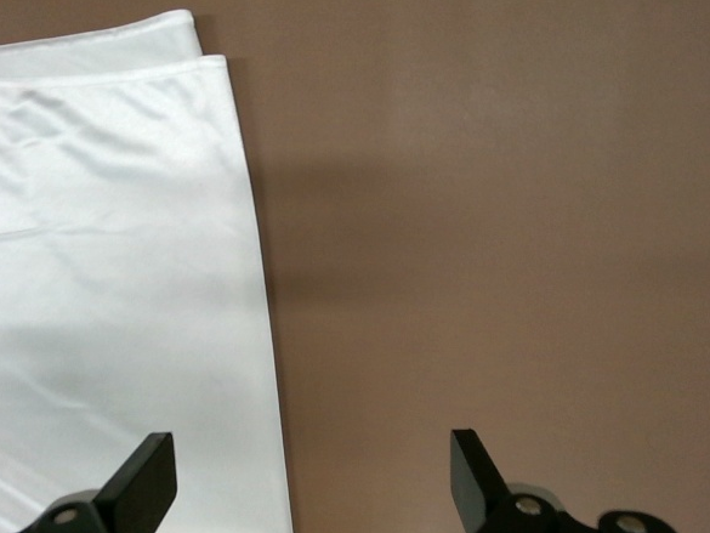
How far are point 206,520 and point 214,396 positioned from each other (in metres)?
0.161

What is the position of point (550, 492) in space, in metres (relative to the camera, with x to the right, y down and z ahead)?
(0.204, 0.236, 0.491)

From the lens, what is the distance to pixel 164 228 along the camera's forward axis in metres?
0.448

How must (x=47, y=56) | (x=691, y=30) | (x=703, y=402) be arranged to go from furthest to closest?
(x=703, y=402) > (x=47, y=56) > (x=691, y=30)

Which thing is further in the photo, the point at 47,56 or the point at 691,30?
the point at 47,56

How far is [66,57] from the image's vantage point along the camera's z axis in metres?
0.413

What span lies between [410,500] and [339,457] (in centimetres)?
9.2

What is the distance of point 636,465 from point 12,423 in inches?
26.44

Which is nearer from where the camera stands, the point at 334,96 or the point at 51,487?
the point at 334,96

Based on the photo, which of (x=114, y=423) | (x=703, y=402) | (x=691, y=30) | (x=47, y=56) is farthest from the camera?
(x=114, y=423)

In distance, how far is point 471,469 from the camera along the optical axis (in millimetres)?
123

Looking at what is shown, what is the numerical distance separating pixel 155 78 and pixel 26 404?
38.5 cm

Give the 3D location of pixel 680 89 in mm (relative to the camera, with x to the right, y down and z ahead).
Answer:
(267, -146, 388)

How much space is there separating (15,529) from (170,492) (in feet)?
1.939

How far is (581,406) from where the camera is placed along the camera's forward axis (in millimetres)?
464

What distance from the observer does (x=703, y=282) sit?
0.426 m

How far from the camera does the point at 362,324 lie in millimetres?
459

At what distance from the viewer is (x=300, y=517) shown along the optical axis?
20.57 inches

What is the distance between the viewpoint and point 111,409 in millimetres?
503

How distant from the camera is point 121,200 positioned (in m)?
0.443

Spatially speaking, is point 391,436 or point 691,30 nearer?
point 691,30

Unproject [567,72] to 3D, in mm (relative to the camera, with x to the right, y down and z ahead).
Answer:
(176, -161, 390)

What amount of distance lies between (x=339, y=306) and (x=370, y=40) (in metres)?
0.239
